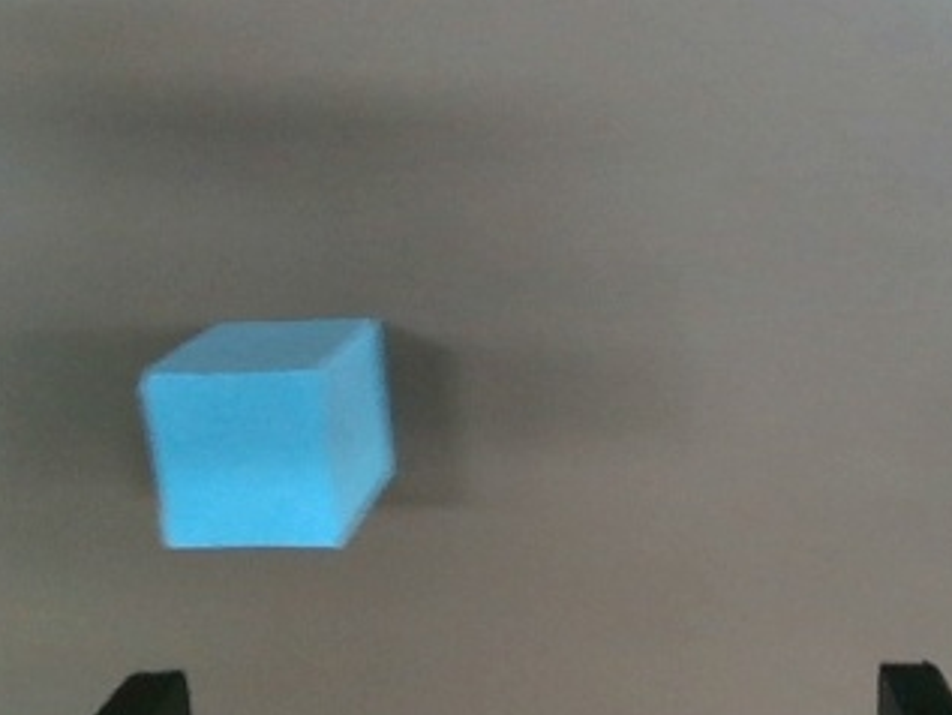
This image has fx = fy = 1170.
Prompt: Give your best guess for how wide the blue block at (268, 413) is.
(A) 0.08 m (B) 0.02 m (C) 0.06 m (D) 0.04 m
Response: (A)

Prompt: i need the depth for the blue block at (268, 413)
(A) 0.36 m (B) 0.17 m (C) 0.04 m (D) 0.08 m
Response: (A)

